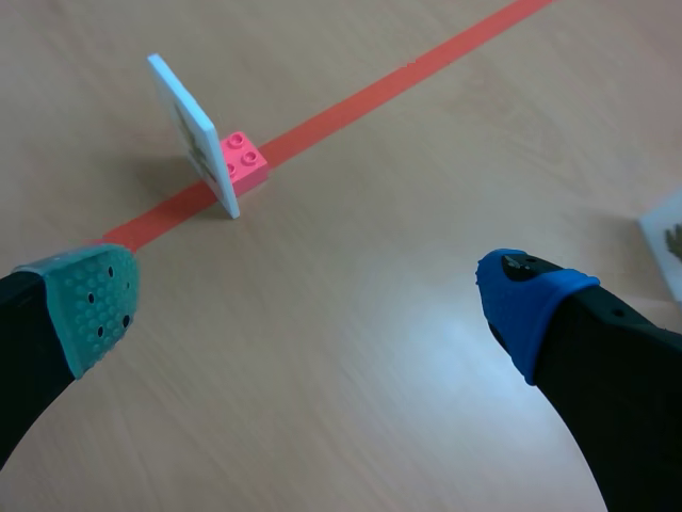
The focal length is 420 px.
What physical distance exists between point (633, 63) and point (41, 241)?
0.493m

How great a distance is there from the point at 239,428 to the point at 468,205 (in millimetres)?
211

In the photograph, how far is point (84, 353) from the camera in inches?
3.61

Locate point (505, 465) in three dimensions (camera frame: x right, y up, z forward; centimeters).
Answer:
(9.3, -12.5, 24.4)

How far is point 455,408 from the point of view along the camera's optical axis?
25.2cm

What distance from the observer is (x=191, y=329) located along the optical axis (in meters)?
0.253

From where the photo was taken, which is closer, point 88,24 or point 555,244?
point 555,244

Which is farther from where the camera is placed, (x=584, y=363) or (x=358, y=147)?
(x=358, y=147)

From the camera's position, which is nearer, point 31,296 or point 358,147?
point 31,296

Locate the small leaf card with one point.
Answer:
(193,132)

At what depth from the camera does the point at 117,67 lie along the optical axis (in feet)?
1.030

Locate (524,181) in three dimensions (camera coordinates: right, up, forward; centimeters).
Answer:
(13.4, 5.4, 31.4)

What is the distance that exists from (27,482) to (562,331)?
0.897ft

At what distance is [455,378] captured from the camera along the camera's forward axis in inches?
10.18

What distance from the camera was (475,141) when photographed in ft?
1.059

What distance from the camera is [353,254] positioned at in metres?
0.280

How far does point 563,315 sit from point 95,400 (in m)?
0.251

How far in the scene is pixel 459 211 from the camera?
300mm
